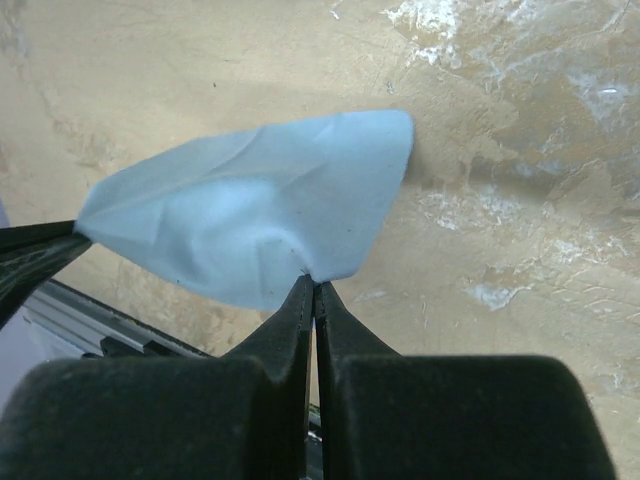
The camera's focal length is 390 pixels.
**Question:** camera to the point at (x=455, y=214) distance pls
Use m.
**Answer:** Around 0.195 m.

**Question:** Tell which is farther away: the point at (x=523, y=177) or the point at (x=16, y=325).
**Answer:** The point at (x=16, y=325).

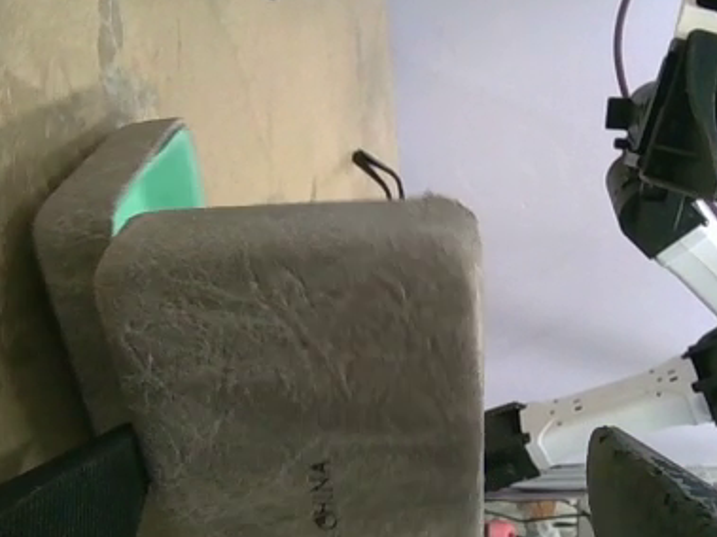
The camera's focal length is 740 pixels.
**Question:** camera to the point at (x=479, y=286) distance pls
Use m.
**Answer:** Around 0.126 m.

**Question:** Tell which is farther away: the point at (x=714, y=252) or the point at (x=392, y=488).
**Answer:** The point at (x=714, y=252).

